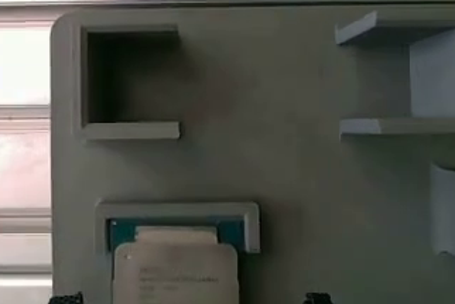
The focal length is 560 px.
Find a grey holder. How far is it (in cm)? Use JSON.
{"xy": [423, 60], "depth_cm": 20.0}
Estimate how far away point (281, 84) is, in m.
0.211
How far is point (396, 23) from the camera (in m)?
0.174
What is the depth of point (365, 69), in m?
0.211
